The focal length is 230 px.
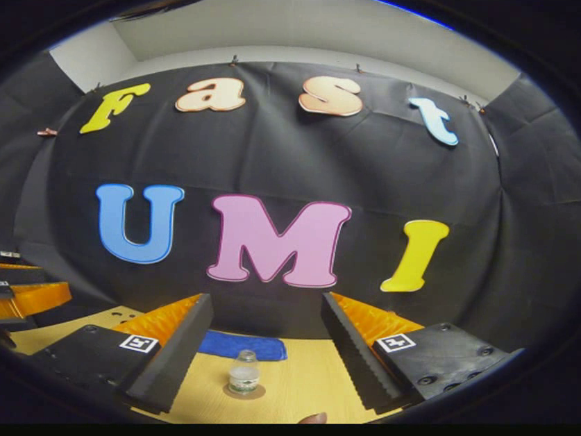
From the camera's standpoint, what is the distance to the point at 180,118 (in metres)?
0.67

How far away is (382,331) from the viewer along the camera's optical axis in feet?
0.30

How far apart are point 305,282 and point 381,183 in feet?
1.36

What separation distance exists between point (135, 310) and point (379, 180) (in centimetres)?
101.0

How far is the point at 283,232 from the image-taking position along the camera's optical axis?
64.6 cm

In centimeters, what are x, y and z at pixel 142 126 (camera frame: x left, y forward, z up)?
(53.8, 66.7, 41.3)

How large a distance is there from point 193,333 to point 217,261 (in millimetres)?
572

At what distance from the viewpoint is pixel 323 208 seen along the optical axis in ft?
2.14

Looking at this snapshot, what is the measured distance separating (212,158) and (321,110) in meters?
0.40

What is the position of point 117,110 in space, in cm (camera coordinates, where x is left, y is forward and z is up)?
(66.3, 62.0, 51.9)

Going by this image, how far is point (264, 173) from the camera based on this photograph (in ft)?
2.15

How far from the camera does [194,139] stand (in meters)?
0.67

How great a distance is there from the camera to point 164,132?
661 millimetres

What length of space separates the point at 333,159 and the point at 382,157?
0.17 meters

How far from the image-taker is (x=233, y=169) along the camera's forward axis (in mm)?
659

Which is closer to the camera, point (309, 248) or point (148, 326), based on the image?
point (148, 326)

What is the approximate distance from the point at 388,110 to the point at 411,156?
0.21 m

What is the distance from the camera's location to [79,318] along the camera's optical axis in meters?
0.49

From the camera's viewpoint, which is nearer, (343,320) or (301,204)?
(343,320)

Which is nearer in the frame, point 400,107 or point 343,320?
point 343,320

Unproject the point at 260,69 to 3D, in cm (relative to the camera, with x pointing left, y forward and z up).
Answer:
(8.8, 70.0, 65.4)
